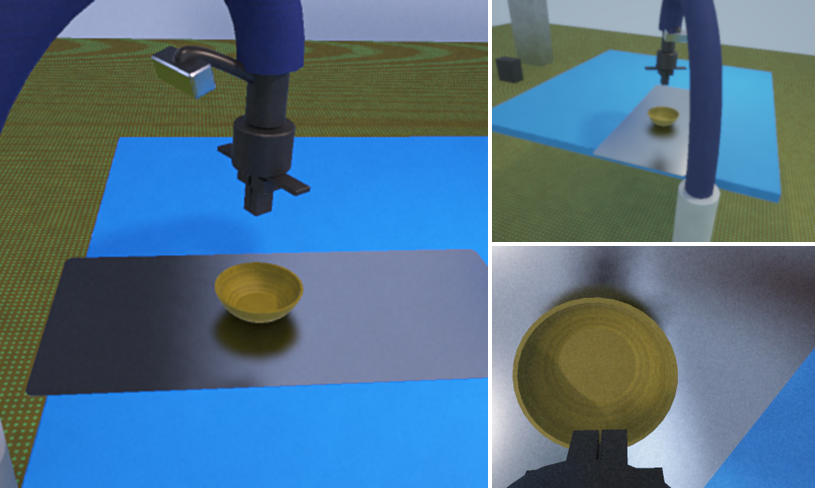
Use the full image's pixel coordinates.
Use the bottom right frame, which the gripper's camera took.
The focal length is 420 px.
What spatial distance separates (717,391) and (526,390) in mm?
137

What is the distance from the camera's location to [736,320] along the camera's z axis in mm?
294

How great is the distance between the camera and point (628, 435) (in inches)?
11.09

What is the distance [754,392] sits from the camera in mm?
312

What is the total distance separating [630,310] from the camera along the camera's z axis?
25.0cm

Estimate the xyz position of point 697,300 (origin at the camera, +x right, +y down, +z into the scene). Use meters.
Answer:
(0.030, -0.045, 0.287)

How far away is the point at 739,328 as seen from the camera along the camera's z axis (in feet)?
0.97

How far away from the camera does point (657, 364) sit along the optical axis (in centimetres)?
28.0

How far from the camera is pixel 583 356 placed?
0.29m

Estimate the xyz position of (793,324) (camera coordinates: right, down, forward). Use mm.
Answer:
(99, -30, 299)

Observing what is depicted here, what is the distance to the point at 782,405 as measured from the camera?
319 millimetres

